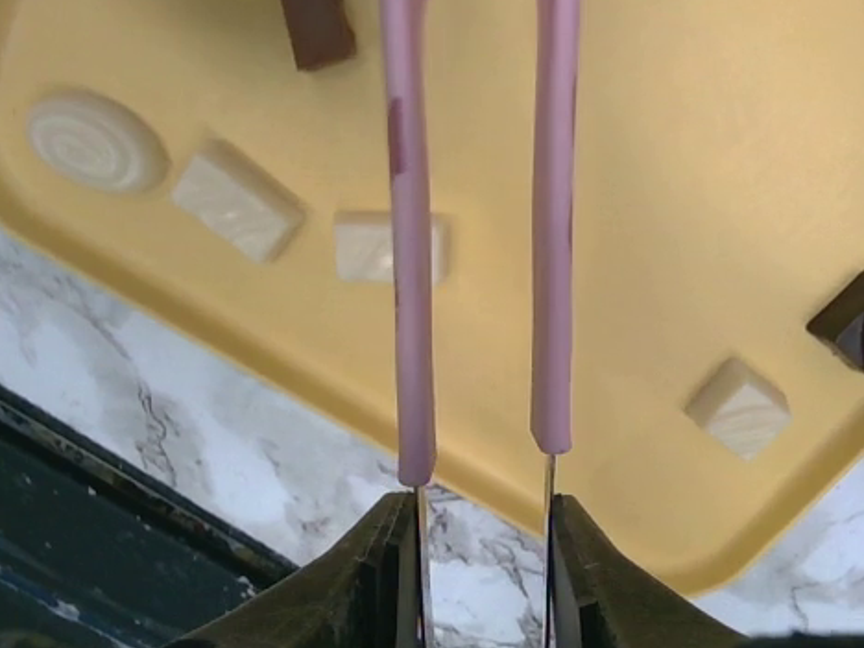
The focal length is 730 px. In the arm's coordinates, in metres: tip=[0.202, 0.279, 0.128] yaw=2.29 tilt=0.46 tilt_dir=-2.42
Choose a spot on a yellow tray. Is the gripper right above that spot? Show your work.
Yellow tray: pixel (757, 106)
Spot straight below the gripper: (496, 344)
Gap right in the picture ≈ 0.081 m
Gap up in the picture ≈ 0.075 m
Picture right, in the arm's axes = (cos(yaw), sin(yaw)) = (cos(2.29), sin(2.29)) = (-0.659, 0.752)
Picture up, in the arm's axes = (-sin(yaw), cos(yaw)) = (-0.752, -0.659)
Move = gap right × picture right + gap up × picture up = 0.081 × (-0.659, 0.752) + 0.075 × (-0.752, -0.659) = (-0.110, 0.011) m
Target = tip + move = (0.202, 0.279) + (-0.110, 0.011) = (0.092, 0.290) m
Distance to move = √((-0.110)² + 0.011²) = 0.111 m
Lined up (within 0.02 m)? 0.111 ≥ 0.02, so no
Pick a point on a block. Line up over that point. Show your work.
Block: pixel (737, 407)
Spot straight below the gripper: (496, 344)
Gap right in the picture ≈ 0.081 m
Gap up in the picture ≈ -0.019 m
Picture right, in the arm's axes = (cos(yaw), sin(yaw)) = (cos(2.29), sin(2.29)) = (-0.659, 0.752)
Picture up, in the arm's axes = (-sin(yaw), cos(yaw)) = (-0.752, -0.659)
Move = gap right × picture right + gap up × picture up = 0.081 × (-0.659, 0.752) + (-0.019) × (-0.752, -0.659) = (-0.039, 0.073) m
Target = tip + move = (0.202, 0.279) + (-0.039, 0.073) = (0.163, 0.352) m
Distance to move = √((-0.039)² + 0.073²) = 0.083 m
Lined up before the move (within 0.02 m)? 0.083 ≥ 0.02, so no
